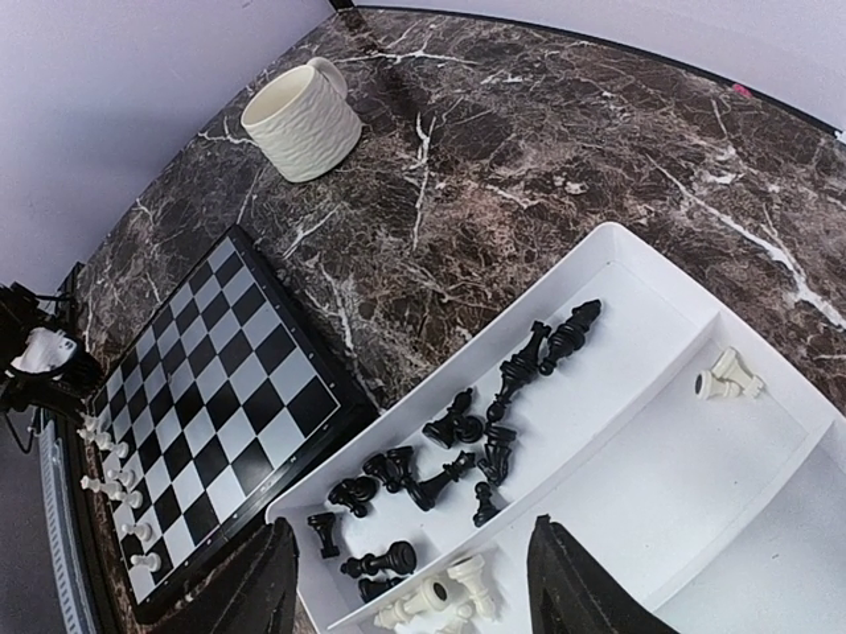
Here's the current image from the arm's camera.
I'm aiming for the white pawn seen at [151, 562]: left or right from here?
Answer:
left
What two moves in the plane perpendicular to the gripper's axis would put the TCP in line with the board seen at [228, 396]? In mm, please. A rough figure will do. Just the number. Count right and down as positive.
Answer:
(-143, 109)
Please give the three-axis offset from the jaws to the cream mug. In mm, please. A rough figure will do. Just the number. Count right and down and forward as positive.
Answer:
(-103, -85, 359)
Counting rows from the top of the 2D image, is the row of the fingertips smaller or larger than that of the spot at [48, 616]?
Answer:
Smaller
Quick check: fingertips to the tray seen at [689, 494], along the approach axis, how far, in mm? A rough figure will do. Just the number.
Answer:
66
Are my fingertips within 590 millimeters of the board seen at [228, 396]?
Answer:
Yep
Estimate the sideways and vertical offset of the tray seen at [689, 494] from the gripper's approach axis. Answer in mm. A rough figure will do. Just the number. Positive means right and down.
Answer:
(136, 70)
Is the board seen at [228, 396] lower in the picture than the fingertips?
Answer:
Nope
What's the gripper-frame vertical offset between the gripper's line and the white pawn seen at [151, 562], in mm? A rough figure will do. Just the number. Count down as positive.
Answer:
209
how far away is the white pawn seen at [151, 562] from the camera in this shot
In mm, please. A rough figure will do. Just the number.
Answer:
282
